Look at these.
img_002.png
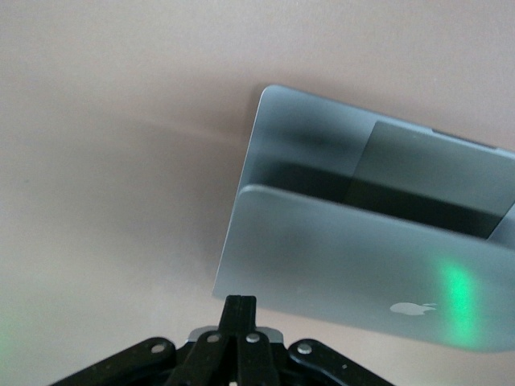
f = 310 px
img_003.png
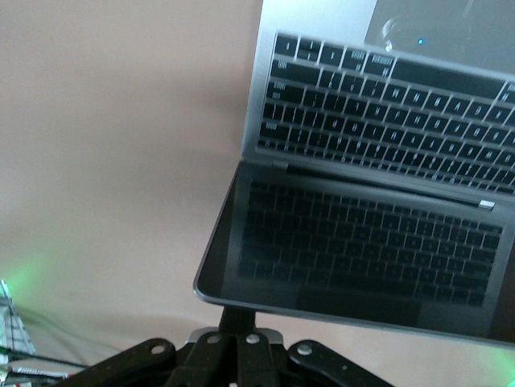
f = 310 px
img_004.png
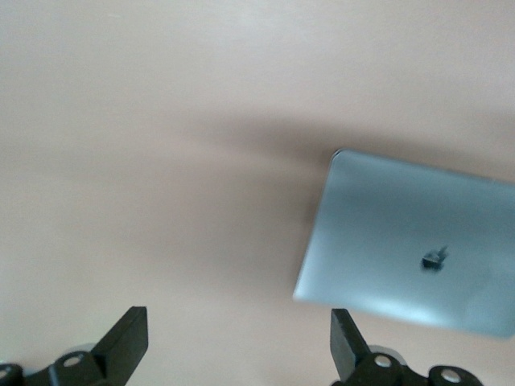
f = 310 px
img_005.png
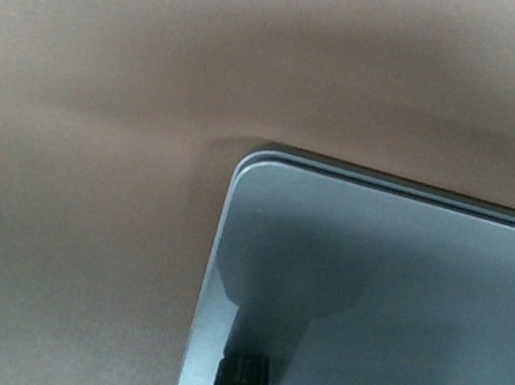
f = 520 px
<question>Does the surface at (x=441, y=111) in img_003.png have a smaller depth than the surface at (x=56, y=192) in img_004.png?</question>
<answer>yes</answer>
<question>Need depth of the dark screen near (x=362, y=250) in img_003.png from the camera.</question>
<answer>about 22.7 centimeters</answer>
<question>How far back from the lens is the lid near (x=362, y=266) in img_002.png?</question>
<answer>about 25.5 centimeters</answer>
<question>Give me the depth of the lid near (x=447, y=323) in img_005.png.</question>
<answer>about 15.9 centimeters</answer>
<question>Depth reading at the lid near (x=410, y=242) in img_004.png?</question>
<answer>about 37.8 centimeters</answer>
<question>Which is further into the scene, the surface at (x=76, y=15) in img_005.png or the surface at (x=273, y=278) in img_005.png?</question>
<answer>the surface at (x=273, y=278) in img_005.png</answer>
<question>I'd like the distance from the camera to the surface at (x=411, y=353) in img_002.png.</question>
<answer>about 35.2 centimeters</answer>
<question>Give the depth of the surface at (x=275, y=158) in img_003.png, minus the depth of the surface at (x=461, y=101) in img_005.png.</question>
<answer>17.9 centimeters</answer>
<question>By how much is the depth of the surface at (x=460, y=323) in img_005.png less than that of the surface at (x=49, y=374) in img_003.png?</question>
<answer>38.2 centimeters</answer>
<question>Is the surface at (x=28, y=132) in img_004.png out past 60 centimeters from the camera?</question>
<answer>no</answer>
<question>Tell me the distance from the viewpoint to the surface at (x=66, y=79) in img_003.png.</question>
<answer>about 28.7 centimeters</answer>
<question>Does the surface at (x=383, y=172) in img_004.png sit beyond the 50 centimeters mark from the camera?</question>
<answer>no</answer>
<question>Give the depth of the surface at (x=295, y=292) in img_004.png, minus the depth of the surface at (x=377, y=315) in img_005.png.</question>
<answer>26.4 centimeters</answer>
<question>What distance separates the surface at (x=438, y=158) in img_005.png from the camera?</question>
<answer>about 14.1 centimeters</answer>
